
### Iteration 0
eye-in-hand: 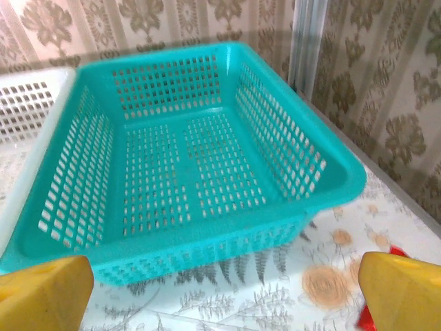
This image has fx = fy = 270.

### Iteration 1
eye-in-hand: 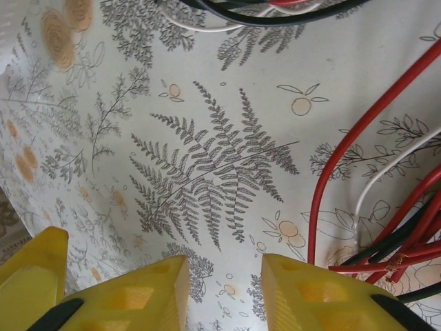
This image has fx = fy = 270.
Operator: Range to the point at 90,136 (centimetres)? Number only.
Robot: 22.3

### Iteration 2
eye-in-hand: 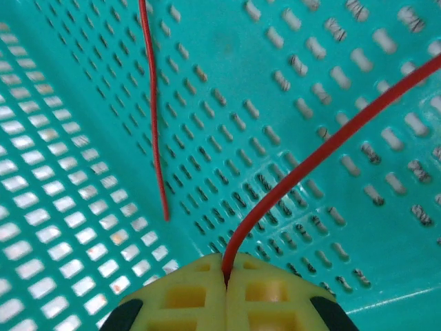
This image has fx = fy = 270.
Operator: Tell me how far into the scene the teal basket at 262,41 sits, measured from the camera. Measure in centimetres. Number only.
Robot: 11.3
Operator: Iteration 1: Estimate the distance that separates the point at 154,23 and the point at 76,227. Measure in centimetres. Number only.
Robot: 26.6
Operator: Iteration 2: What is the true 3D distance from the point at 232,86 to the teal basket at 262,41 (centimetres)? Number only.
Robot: 2.3

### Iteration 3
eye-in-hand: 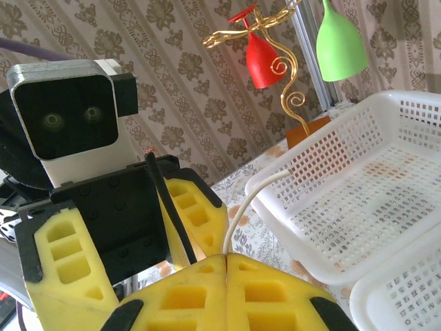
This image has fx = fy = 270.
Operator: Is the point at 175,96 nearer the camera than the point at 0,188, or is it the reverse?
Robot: point at 0,188
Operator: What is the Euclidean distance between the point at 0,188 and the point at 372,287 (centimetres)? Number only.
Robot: 37.4

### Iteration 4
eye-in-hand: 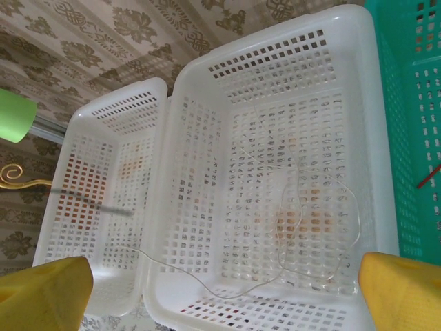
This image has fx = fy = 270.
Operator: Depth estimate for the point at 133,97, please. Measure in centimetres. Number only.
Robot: 47.3
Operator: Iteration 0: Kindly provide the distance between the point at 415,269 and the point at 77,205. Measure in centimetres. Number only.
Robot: 26.6
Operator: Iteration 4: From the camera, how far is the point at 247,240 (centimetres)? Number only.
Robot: 37.7

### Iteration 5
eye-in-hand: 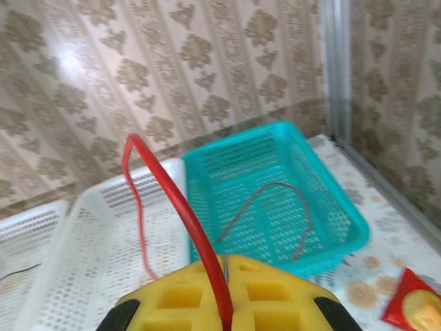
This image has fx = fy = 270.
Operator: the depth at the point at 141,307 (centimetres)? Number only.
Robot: 6.1
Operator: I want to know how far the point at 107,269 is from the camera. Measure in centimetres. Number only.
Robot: 55.5
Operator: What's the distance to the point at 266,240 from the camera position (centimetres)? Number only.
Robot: 50.2
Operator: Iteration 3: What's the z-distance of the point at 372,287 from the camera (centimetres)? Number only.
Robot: 27.4
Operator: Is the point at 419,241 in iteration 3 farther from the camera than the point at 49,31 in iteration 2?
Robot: yes
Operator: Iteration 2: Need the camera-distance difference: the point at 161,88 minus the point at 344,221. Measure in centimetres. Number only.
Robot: 2.9
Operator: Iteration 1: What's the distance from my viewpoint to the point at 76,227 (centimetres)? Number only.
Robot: 31.6
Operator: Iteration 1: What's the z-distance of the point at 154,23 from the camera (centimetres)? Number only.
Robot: 14.3
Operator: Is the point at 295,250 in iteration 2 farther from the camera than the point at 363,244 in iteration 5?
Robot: no
